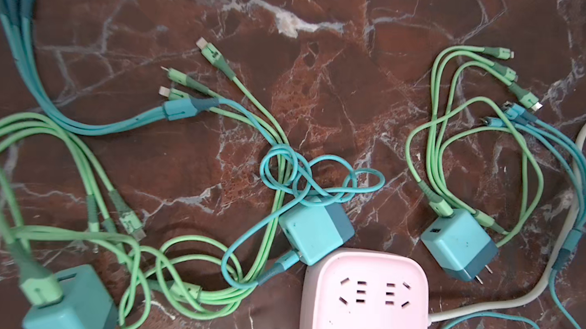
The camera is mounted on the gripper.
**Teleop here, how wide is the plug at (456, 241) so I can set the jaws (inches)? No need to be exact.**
The real-world width of the plug at (456, 241) is close to 2 inches.

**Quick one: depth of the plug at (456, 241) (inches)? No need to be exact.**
The camera depth at the plug at (456, 241) is 9 inches.

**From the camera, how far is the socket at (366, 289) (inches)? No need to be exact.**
From the lens, the socket at (366, 289) is about 8 inches away.

